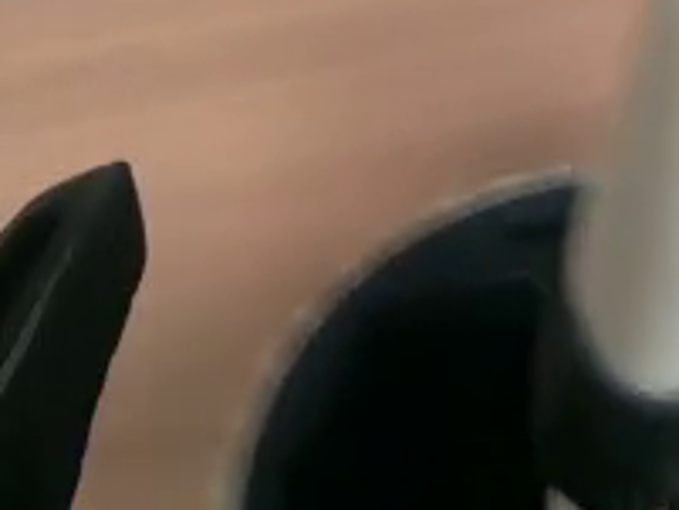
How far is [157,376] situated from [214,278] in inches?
2.14

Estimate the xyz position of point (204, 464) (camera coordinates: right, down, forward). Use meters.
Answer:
(-0.050, 0.080, 0.432)

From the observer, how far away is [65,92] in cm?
59.1

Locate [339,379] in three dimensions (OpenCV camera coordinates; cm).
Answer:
(0.1, 2.3, 20.3)

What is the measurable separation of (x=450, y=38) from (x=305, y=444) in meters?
0.419

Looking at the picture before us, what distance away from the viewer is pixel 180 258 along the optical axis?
0.502m

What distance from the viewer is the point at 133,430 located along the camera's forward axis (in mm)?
445

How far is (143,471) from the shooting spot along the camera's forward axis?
432 millimetres

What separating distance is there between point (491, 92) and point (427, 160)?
0.057 metres

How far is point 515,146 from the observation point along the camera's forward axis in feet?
1.720

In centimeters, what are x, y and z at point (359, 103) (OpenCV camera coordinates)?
(1.2, -7.7, 55.8)

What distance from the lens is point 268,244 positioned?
1.646ft

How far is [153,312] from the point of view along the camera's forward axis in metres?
0.483

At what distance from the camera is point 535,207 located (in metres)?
0.222

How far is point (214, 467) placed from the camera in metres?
0.430
